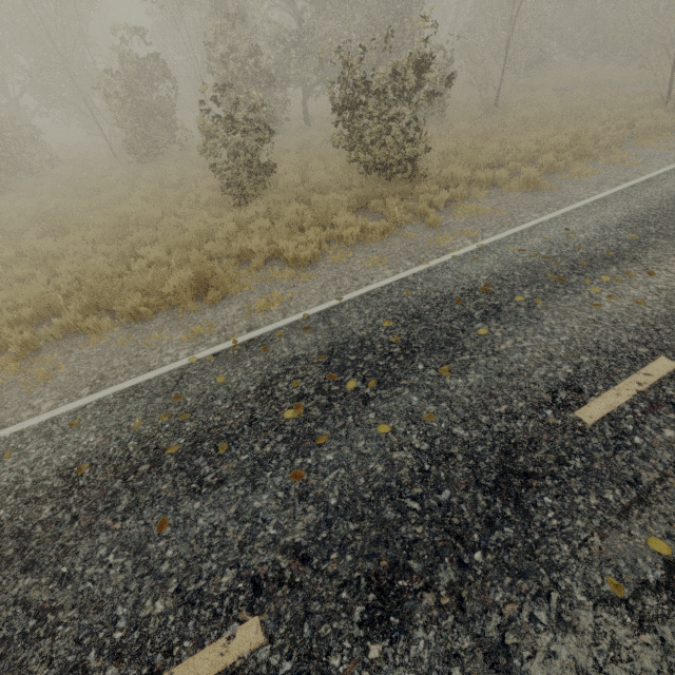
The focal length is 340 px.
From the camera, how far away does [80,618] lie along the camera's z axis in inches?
106

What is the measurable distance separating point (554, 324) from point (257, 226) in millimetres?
6916

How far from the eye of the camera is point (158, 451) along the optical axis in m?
3.86

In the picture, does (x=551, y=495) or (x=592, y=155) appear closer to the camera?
(x=551, y=495)

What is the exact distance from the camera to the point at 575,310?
4.74m

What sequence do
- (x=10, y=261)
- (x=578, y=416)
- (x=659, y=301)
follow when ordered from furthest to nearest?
(x=10, y=261), (x=659, y=301), (x=578, y=416)

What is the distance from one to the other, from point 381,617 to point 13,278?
10.9 metres

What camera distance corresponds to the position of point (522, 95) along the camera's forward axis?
17688 millimetres

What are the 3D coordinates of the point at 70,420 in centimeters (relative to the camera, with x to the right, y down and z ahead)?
(-355, 110, 448)

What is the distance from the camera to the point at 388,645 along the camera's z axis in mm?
2357

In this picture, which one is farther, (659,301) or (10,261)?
(10,261)

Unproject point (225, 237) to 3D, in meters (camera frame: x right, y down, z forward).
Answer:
(-2.88, -2.56, 8.66)

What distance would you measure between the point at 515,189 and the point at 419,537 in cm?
928

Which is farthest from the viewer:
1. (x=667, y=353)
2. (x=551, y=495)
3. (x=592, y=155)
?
(x=592, y=155)

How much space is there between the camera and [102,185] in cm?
1375

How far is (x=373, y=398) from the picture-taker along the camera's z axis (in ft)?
13.2

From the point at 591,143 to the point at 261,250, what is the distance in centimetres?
1111

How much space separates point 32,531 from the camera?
3324 millimetres

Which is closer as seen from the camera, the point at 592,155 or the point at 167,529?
the point at 167,529

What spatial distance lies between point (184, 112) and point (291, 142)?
24.4 meters

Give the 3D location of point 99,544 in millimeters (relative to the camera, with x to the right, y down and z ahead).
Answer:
(-2204, 1920, 3127)

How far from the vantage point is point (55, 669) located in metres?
2.48

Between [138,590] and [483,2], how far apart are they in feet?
109
